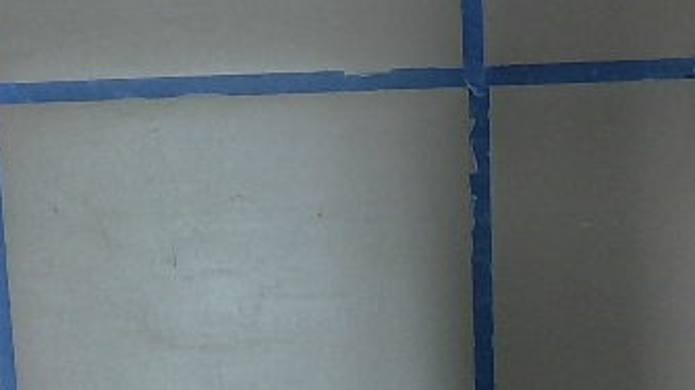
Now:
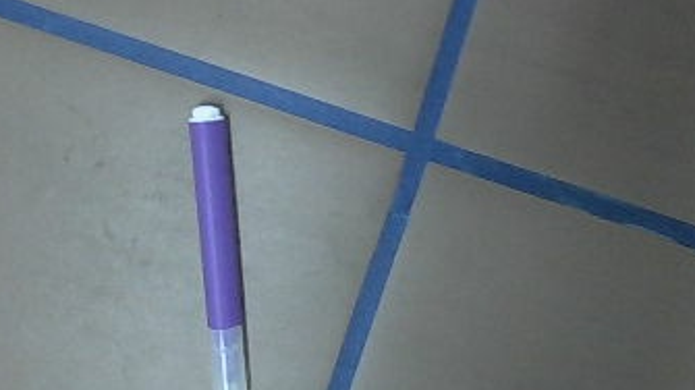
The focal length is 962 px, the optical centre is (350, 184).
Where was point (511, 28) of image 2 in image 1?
out of view
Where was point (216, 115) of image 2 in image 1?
out of view
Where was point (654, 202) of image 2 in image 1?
[196, 68]
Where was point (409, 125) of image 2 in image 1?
out of view
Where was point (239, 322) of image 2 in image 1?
out of view
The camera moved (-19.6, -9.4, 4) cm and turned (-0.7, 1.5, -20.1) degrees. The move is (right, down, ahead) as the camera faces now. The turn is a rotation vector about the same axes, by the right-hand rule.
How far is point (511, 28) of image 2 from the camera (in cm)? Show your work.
In image 1: out of view, so can't triangulate
Depth ~ 41.6 cm
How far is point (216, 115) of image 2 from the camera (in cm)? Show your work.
In image 1: out of view, so can't triangulate
Depth ~ 41.9 cm
